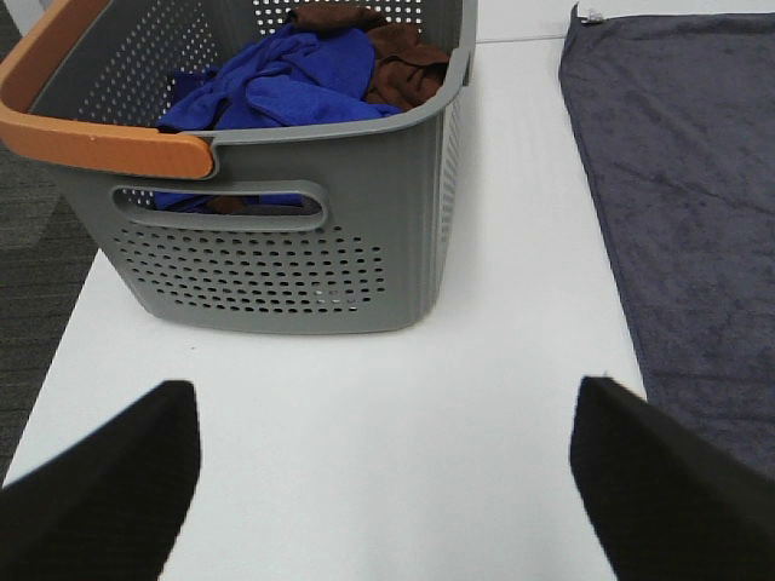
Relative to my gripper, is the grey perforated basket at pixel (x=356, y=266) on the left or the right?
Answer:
Left
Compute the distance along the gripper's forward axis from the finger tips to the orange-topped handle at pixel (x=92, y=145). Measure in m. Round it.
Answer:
0.20 m
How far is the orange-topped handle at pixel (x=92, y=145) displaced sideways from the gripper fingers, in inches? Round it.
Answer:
6 in to the left
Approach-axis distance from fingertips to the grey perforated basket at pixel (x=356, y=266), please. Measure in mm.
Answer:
244 mm
